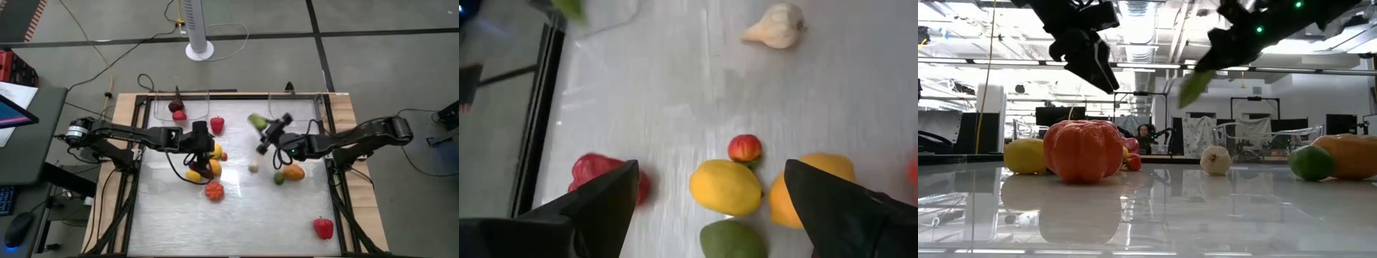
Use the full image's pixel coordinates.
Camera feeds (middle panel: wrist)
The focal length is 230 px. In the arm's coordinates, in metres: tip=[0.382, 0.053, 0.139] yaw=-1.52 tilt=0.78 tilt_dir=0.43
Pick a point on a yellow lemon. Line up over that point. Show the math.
Yellow lemon: pixel (725, 188)
Going straight down, the gripper lands at: (744, 192)
Error right in the picture ≈ -0.015 m
Error up in the picture ≈ 0.004 m
Picture right, in the arm's axes = (cos(yaw), sin(yaw)) = (cos(-1.52), sin(-1.52)) = (0.051, -0.999)
Picture up, in the arm's axes = (-sin(yaw), cos(yaw)) = (0.999, 0.051)
Move = error right × picture right + error up × picture up = -0.015 × (0.051, -0.999) + 0.004 × (0.999, 0.051) = (0.003, 0.015) m
New position = tip + move = (0.382, 0.053) + (0.003, 0.015) = (0.385, 0.068) m
Length of the move = √(0.003² + 0.015²) = 0.015 m
Lined up to begin with (within 0.02 m)? 0.015 < 0.02, so yes
